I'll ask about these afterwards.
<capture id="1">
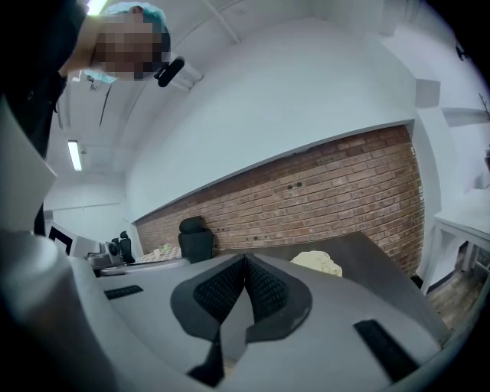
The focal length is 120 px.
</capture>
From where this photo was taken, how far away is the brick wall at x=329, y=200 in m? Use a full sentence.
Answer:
The brick wall at x=329, y=200 lies at roughly 0.698 meters from the camera.
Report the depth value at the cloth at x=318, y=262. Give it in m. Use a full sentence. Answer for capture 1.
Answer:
As far as I can tell, the cloth at x=318, y=262 is 0.424 meters from the camera.
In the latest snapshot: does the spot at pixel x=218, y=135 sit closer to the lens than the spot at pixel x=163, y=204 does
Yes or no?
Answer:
Yes
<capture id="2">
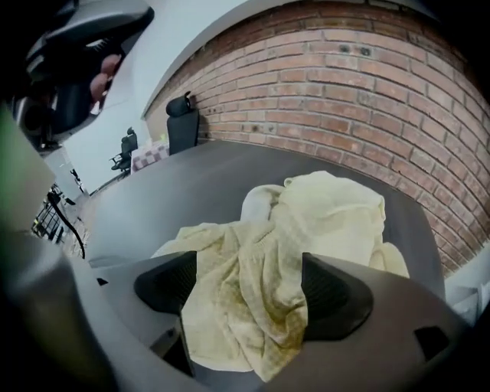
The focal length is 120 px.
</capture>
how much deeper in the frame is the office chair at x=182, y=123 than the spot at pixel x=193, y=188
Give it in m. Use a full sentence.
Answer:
With the spot at pixel x=193, y=188 set to zero depth, the office chair at x=182, y=123 sits at 0.451 meters.
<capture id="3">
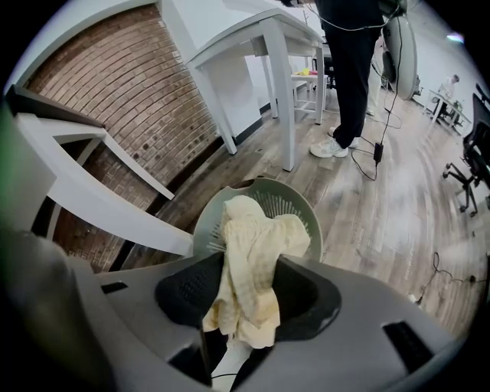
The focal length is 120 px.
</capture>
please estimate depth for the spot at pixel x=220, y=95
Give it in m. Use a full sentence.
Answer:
Relative to the camera, the spot at pixel x=220, y=95 sits at a depth of 0.660 meters.
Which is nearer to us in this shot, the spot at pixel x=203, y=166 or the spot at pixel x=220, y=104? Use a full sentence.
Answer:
Looking at the spot at pixel x=203, y=166 and the spot at pixel x=220, y=104, the camera sits closer to the spot at pixel x=220, y=104.
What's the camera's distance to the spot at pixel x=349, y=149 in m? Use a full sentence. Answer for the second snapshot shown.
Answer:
The spot at pixel x=349, y=149 appears at a camera distance of 0.320 meters.
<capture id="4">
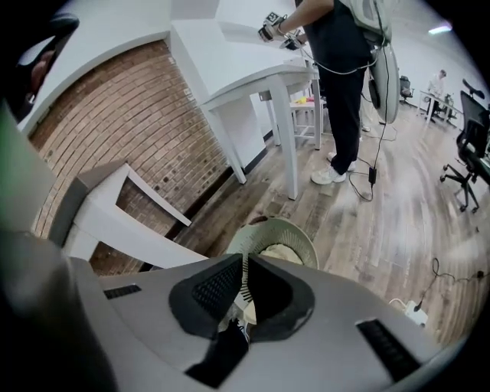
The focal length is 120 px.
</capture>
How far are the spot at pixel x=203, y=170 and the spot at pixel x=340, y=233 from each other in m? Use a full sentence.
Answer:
A string stretched from the spot at pixel x=203, y=170 to the spot at pixel x=340, y=233 would measure 1.126 meters.
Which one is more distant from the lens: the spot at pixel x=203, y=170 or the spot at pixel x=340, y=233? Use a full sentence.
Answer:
Between the spot at pixel x=340, y=233 and the spot at pixel x=203, y=170, the one that lies farther from the camera is the spot at pixel x=203, y=170.
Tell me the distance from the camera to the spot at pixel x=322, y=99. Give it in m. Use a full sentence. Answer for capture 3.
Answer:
The camera sees the spot at pixel x=322, y=99 at a depth of 0.690 meters.
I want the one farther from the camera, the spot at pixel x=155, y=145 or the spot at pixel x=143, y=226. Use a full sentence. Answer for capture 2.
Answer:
Of the spot at pixel x=155, y=145 and the spot at pixel x=143, y=226, the more remote from the camera is the spot at pixel x=155, y=145.
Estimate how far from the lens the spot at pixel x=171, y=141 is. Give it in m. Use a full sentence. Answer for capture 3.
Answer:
In camera coordinates, the spot at pixel x=171, y=141 has a depth of 0.731 meters.
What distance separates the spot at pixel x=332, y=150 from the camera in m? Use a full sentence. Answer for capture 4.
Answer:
The depth of the spot at pixel x=332, y=150 is 0.979 meters.
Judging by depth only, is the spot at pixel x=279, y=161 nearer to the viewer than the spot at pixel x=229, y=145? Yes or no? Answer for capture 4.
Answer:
No
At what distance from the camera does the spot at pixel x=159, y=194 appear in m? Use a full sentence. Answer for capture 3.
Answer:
The estimated depth of the spot at pixel x=159, y=194 from the camera is 0.808 meters.
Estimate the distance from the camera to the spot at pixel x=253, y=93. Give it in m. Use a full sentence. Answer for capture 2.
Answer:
The estimated depth of the spot at pixel x=253, y=93 from the camera is 0.445 meters.
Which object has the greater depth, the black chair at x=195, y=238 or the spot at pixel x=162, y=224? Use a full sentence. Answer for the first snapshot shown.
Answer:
Out of the black chair at x=195, y=238 and the spot at pixel x=162, y=224, the one further from the camera is the spot at pixel x=162, y=224.
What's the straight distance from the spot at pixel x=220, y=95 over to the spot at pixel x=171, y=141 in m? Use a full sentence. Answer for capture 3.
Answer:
distance from the spot at pixel x=220, y=95 to the spot at pixel x=171, y=141 is roughly 0.495 meters
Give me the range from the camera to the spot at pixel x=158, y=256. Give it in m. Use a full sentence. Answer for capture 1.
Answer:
The scene depth at the spot at pixel x=158, y=256 is 1.173 meters.
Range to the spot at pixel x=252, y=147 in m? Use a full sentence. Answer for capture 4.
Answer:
The distance between the camera and the spot at pixel x=252, y=147 comes out to 1.095 meters.
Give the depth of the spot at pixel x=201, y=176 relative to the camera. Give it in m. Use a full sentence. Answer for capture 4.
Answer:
The image puts the spot at pixel x=201, y=176 at a depth of 1.010 meters.
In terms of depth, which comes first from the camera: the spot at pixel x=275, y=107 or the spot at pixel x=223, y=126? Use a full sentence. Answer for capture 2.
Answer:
Between the spot at pixel x=275, y=107 and the spot at pixel x=223, y=126, the lens is nearest to the spot at pixel x=275, y=107.
